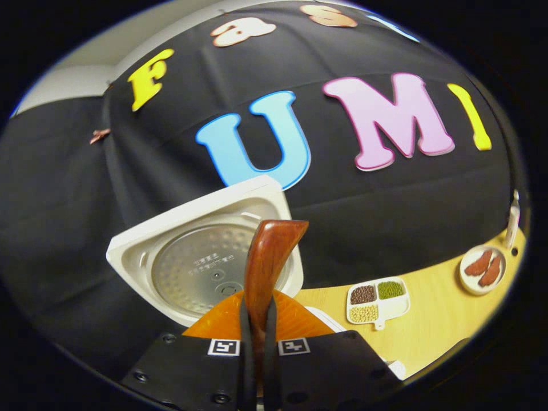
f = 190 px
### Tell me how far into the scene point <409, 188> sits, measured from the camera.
41.9 cm

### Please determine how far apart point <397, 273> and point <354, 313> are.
28.3 cm

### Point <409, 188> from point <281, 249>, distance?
50.8 cm

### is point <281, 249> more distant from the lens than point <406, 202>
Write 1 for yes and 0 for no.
0

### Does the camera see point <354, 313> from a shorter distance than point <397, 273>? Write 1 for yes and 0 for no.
1

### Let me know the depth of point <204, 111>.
46.1 cm

